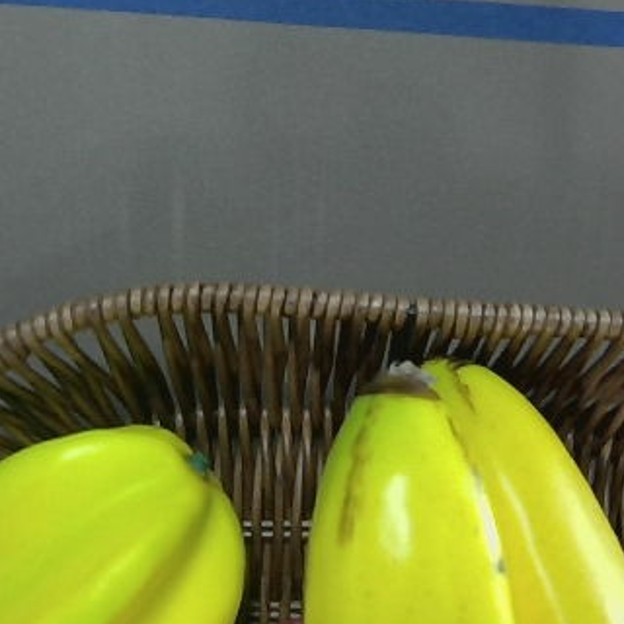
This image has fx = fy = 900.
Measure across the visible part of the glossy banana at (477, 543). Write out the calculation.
Actual size ≈ 5.3 cm
Opposite edges: (309, 543), (619, 543)
Size in pixels = 619 − 309 = 310 px
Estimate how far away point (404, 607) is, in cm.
13.0
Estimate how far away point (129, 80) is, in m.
0.249
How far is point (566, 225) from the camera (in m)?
0.257
